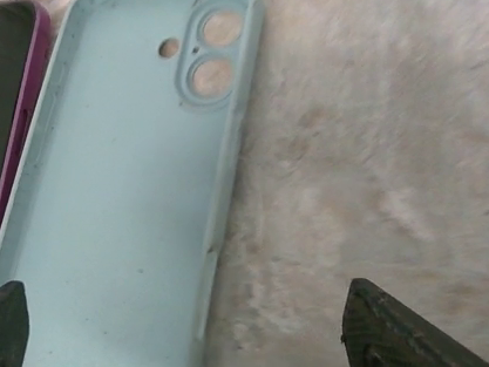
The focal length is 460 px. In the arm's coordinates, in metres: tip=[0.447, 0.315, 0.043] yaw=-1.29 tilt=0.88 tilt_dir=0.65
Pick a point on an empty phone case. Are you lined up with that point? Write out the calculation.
Empty phone case: pixel (140, 196)
Where the gripper would land if lowered vertically: (237, 305)
Error right in the picture ≈ -0.031 m
Error up in the picture ≈ 0.033 m
Picture right, in the arm's axes = (cos(yaw), sin(yaw)) = (cos(-1.29), sin(-1.29)) = (0.277, -0.961)
Picture up, in the arm's axes = (-sin(yaw), cos(yaw)) = (0.961, 0.277)
Move = error right × picture right + error up × picture up = -0.031 × (0.277, -0.961) + 0.033 × (0.961, 0.277) = (0.023, 0.039) m
Target = tip + move = (0.447, 0.315) + (0.023, 0.039) = (0.470, 0.354) m
Distance to move = √(0.023² + 0.039²) = 0.045 m
Lined up (within 0.02 m)? 0.045 ≥ 0.02, so no
